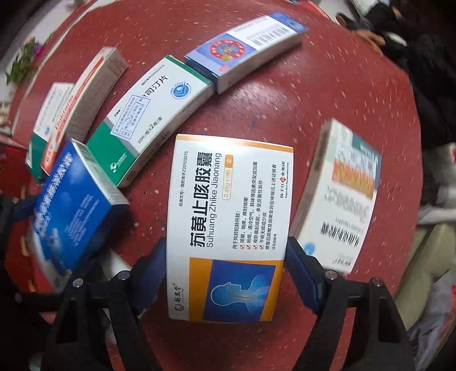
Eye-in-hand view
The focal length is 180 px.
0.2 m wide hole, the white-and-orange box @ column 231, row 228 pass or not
yes
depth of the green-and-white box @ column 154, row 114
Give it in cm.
13.1
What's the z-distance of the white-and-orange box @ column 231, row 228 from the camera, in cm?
9.9
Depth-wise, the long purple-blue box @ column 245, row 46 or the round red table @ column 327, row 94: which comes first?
long purple-blue box
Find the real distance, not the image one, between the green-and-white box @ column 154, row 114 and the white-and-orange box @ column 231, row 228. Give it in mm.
113
